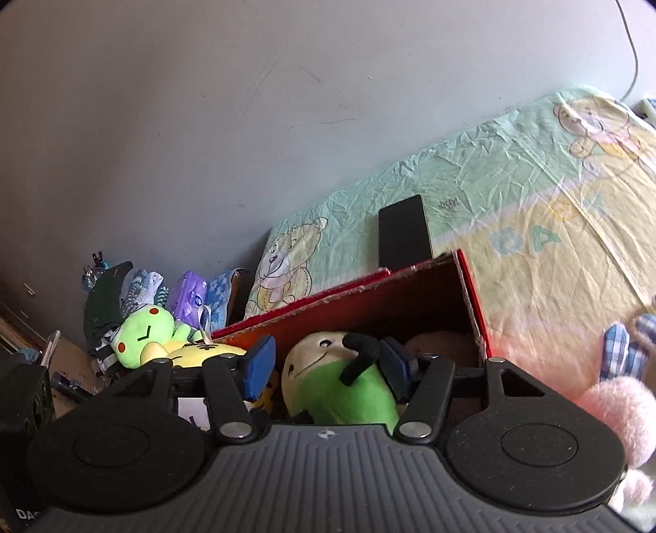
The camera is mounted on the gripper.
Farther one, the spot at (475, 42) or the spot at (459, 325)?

The spot at (475, 42).

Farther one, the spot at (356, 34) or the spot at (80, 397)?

The spot at (80, 397).

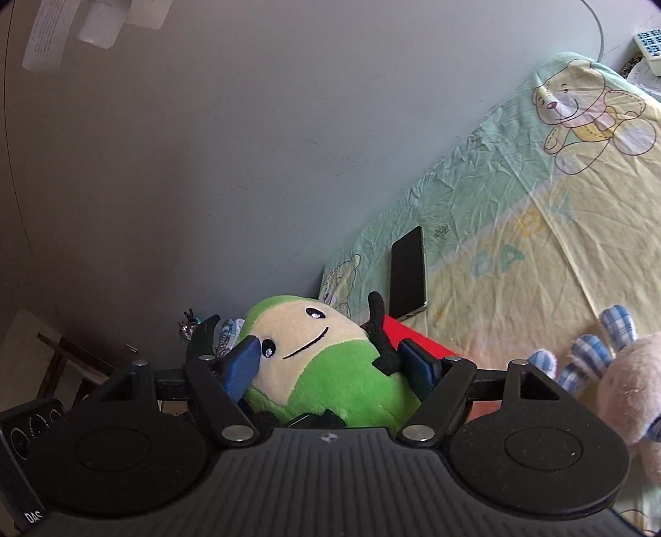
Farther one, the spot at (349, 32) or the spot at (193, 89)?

The spot at (193, 89).

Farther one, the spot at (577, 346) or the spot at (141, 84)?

The spot at (141, 84).

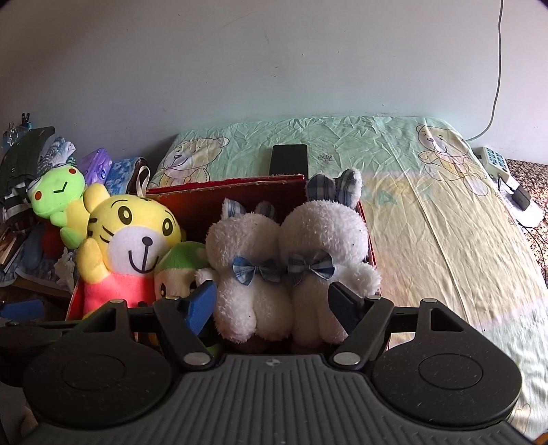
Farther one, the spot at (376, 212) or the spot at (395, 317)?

The spot at (376, 212).

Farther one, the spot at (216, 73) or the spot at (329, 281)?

The spot at (216, 73).

